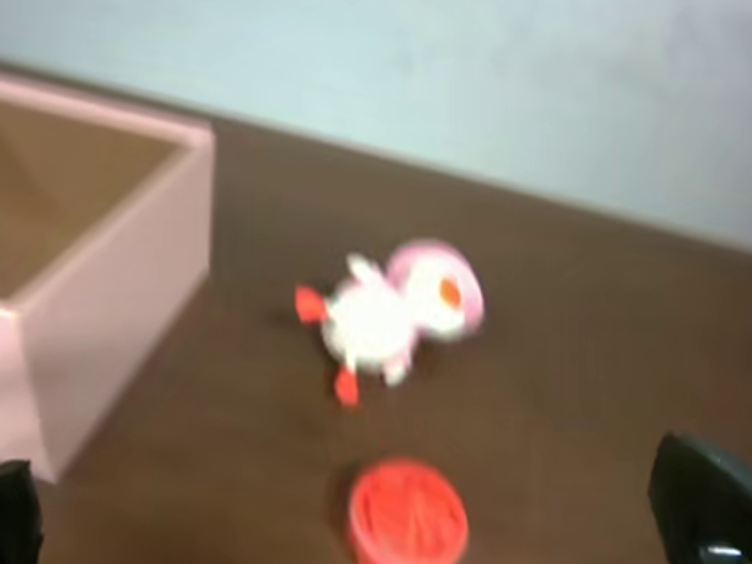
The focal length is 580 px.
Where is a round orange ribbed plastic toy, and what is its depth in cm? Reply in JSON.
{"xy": [407, 511], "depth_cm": 24.9}
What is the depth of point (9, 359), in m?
0.215
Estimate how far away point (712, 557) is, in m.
0.078
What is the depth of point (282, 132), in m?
0.624
